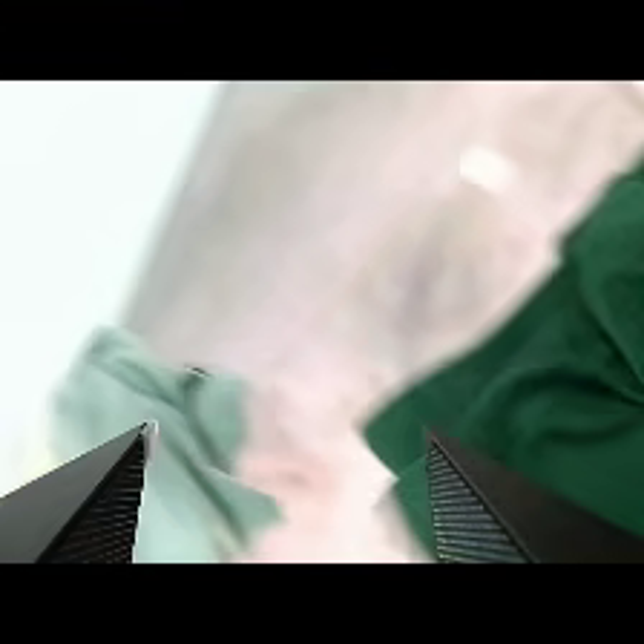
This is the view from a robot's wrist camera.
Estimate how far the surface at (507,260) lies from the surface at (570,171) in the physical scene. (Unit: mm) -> I get 51mm.
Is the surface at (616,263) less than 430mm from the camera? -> Yes.
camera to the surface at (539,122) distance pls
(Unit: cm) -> The camera is 35.3cm from the surface at (539,122).
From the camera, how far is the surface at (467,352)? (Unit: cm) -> The depth is 34.2cm.
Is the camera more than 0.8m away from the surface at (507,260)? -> No.
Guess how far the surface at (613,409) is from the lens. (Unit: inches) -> Roughly 10.6in.
